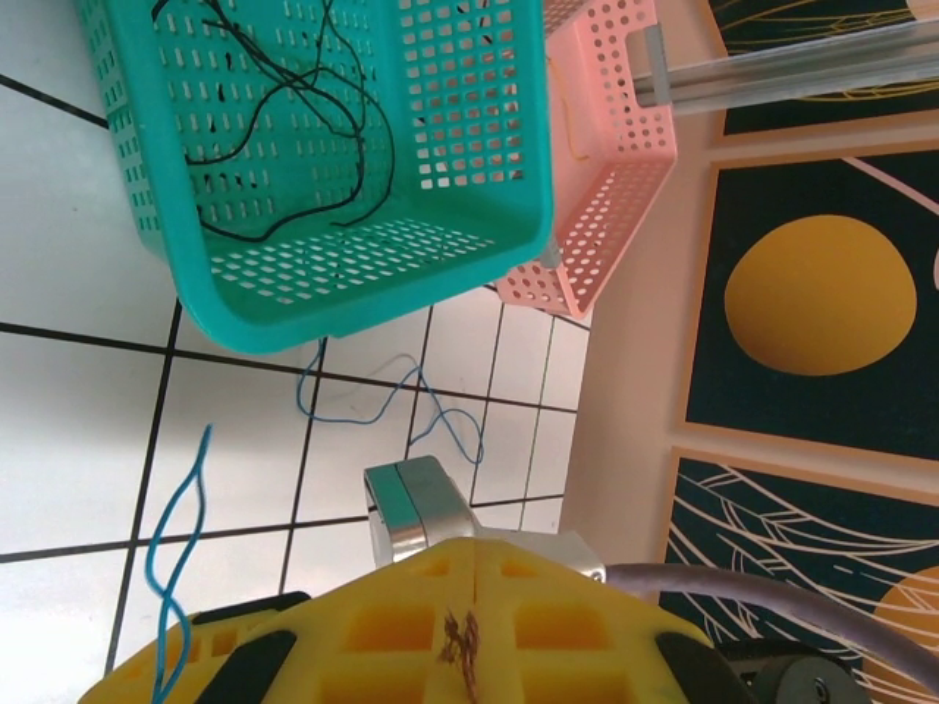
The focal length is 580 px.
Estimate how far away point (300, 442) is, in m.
0.38
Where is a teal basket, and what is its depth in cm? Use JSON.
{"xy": [455, 69], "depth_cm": 38.2}
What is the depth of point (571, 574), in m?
0.08
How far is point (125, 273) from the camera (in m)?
0.28
